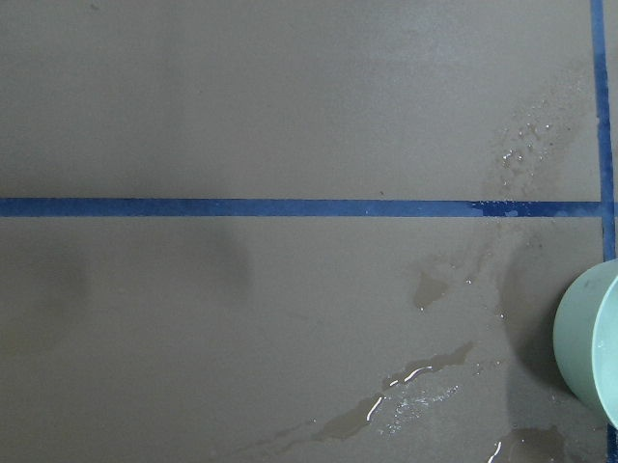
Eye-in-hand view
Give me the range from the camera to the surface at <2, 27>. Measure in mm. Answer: 231 millimeters.
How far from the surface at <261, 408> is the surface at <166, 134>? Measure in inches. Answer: Just about 6.3 inches.
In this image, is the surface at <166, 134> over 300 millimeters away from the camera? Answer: no
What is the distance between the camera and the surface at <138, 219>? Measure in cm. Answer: It's about 24.1 centimeters away.
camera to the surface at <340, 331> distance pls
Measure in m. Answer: It's roughly 0.260 meters from the lens.
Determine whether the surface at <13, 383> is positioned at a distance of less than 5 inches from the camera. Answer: no
